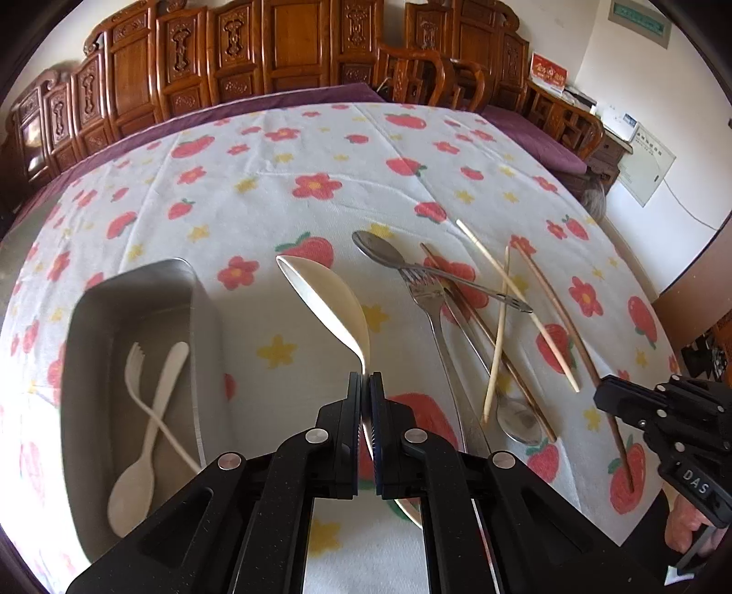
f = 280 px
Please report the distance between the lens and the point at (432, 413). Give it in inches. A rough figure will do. Estimated at 7 in.
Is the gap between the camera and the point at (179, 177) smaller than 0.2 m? Nope
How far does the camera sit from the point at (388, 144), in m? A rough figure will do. Looks like 0.36 m.
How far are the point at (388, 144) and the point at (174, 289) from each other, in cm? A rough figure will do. I get 35 cm.
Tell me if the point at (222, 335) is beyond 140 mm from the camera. Yep
